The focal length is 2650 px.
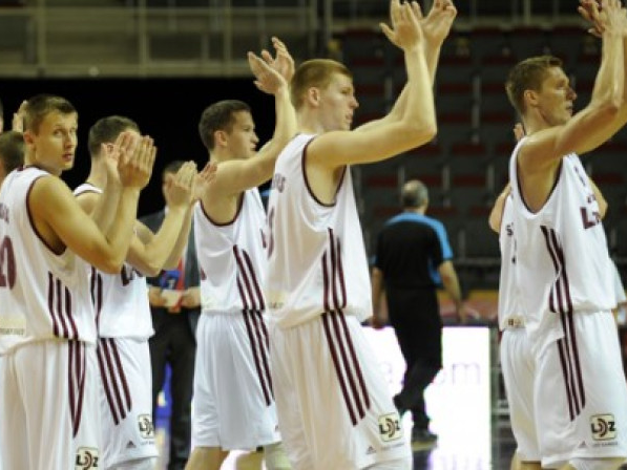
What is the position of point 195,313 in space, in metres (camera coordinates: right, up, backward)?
(-0.93, -0.62, -20.85)

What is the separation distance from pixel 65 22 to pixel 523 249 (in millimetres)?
25896

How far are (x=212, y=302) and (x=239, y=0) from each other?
23707 mm

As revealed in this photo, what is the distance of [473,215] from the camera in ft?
120

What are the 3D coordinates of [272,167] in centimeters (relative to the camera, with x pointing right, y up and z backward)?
(-21, 35, -1364)

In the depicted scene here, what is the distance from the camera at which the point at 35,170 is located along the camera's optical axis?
11037 millimetres

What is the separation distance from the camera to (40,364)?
10784 millimetres

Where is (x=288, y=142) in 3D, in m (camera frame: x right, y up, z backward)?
(-0.12, 0.46, -13.06)

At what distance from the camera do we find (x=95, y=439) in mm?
10852

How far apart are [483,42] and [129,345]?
25.9 meters

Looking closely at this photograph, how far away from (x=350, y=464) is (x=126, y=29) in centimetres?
2717

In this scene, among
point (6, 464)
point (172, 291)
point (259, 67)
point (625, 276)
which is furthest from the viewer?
point (625, 276)

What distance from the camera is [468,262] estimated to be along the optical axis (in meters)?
35.4

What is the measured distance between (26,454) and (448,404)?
13573mm

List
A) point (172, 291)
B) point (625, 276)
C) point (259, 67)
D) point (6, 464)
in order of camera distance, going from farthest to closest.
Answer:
point (625, 276) > point (172, 291) > point (259, 67) > point (6, 464)

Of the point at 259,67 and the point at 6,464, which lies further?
the point at 259,67

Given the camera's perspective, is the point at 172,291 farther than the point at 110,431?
Yes

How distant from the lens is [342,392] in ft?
36.6

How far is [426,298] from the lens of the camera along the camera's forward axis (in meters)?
23.4

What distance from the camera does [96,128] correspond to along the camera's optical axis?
1382 centimetres

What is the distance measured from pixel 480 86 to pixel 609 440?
26479mm

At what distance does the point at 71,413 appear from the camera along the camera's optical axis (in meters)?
10.7
